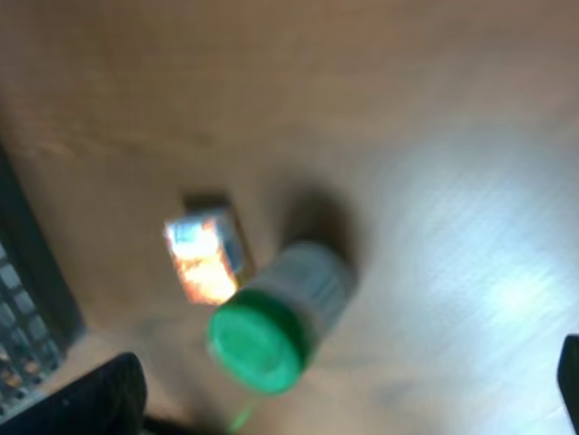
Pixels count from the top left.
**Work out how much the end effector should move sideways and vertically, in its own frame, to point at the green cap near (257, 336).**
5.2 centimeters left, 9.2 centimeters down.

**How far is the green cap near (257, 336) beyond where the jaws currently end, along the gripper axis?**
12.6 centimeters.

